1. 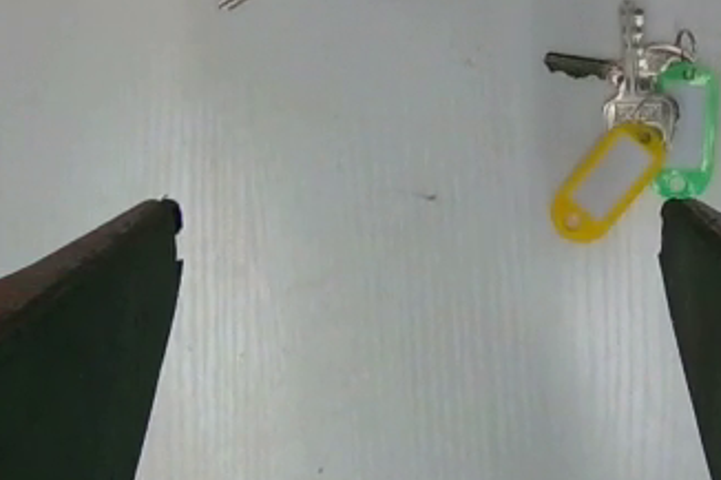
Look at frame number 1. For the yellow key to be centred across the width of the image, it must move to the left.
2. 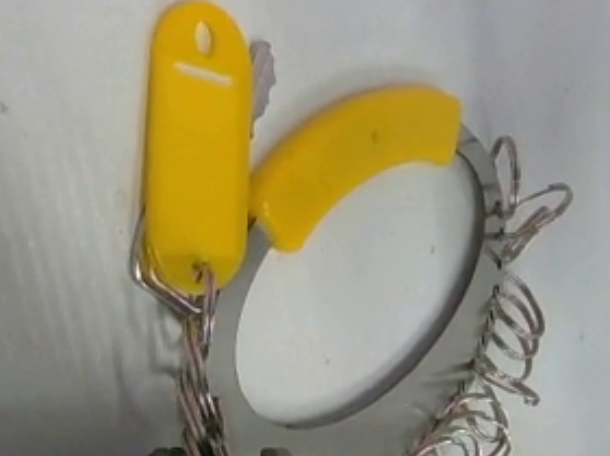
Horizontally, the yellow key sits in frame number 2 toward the left.
